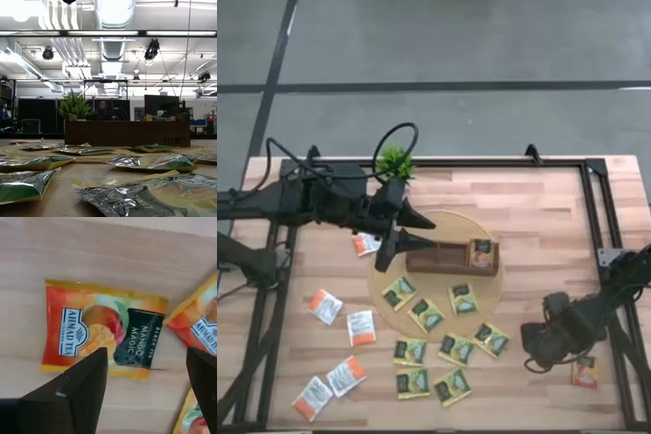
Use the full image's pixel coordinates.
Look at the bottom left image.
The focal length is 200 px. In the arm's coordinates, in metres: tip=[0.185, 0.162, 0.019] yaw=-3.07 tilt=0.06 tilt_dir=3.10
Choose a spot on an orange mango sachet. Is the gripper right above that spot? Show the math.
Orange mango sachet: at (102, 330)
Going straight down, the gripper lands at: (145, 337)
Gap right in the image ≈ -0.030 m
Gap up in the image ≈ 0.006 m
Image right, in the arm's axes = (cos(yaw), sin(yaw)) = (cos(-3.07), sin(-3.07)) = (-0.997, -0.072)
Image up, in the arm's axes = (-sin(yaw), cos(yaw)) = (0.072, -0.997)
Move = gap right * image right + gap up * image up = -0.030 * (-0.997, -0.072) + 0.006 * (0.072, -0.997) = (0.030, -0.004) m
Goal = tip + move = (0.185, 0.162) + (0.030, -0.004) = (0.215, 0.158) m
Distance to move = sqrt(0.030^2 + (-0.004)^2) = 0.030 m
Lined up (within 0.02 m)? 0.030 >= 0.02, so no
